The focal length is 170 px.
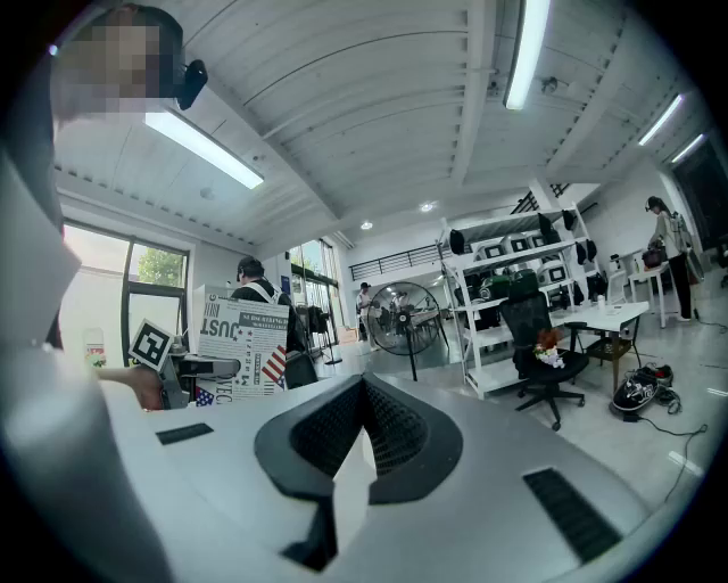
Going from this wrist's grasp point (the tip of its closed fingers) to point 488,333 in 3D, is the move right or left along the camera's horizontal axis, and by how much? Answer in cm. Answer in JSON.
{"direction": "right", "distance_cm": 147.4}

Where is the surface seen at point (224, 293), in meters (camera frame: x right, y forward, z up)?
(-1.959, 2.065, -0.063)

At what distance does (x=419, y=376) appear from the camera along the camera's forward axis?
7.009 ft

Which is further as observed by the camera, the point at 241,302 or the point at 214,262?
the point at 214,262

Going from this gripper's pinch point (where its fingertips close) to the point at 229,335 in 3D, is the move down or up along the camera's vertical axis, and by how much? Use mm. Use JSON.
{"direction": "down", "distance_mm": 35}

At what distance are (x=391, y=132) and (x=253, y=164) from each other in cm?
153.3

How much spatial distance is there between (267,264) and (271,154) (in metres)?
2.64

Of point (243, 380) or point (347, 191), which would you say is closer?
point (243, 380)

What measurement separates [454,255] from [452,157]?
1443 mm

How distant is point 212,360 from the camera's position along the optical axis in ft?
0.75

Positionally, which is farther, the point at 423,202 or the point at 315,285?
the point at 315,285

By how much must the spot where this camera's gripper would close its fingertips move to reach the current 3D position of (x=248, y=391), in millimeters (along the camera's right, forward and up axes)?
(-210, 157, -142)

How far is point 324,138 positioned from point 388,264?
16.207ft

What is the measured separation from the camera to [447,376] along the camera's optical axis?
201.9 cm

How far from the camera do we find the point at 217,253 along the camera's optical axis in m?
2.34

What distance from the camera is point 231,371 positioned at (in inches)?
9.63

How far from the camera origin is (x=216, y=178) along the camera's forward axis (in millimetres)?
1421

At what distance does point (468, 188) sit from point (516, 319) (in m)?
2.00

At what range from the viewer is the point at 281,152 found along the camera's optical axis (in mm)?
1346

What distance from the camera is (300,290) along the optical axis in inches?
190.66

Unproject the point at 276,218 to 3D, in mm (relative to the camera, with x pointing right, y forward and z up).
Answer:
(-1367, 2477, 1133)

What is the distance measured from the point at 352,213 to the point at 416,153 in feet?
4.14

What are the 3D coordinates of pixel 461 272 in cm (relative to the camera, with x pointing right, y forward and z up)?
(99.4, 158.5, 16.1)

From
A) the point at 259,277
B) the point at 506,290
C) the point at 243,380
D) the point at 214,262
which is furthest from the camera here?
the point at 214,262

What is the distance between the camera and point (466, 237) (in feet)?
6.15

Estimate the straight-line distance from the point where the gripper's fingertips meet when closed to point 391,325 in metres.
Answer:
1.86

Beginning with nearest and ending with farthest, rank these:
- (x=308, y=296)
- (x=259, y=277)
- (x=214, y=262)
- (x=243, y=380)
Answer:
1. (x=243, y=380)
2. (x=259, y=277)
3. (x=214, y=262)
4. (x=308, y=296)
